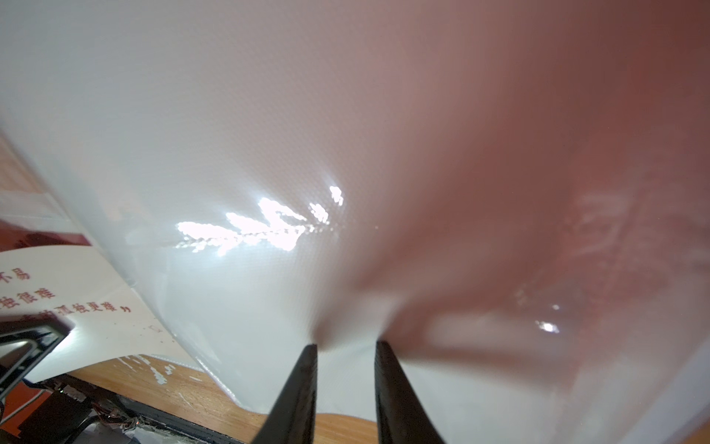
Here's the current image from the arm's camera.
Input: Compute the depth of the surface at (x=264, y=290) in camera coordinates.
[a] 64 millimetres
[b] 30 millimetres
[c] 44 millimetres
[d] 93 millimetres
Output: d
Input: depth from camera for the surface at (x=101, y=74)
[a] 57 millimetres
[b] 102 millimetres
Output: a
Input: What's the distance from my viewpoint to the surface at (x=280, y=242)?
[a] 156 millimetres
[b] 78 millimetres
Output: b
Input: Let me know the depth of the surface at (x=600, y=70).
[a] 64 millimetres
[b] 90 millimetres
[c] 45 millimetres
Output: c
Input: Please tell me the depth of the surface at (x=122, y=115) as seen from the camera.
[a] 43 millimetres
[b] 61 millimetres
Output: b
Input: Tell me the distance from the viewpoint to the surface at (x=139, y=218).
[a] 77 millimetres
[b] 152 millimetres
[c] 299 millimetres
Output: a
Input: What's the distance to the surface at (x=314, y=188) from the camera position?
[a] 18 millimetres
[b] 65 millimetres
[c] 9 millimetres
[d] 34 millimetres
Output: b
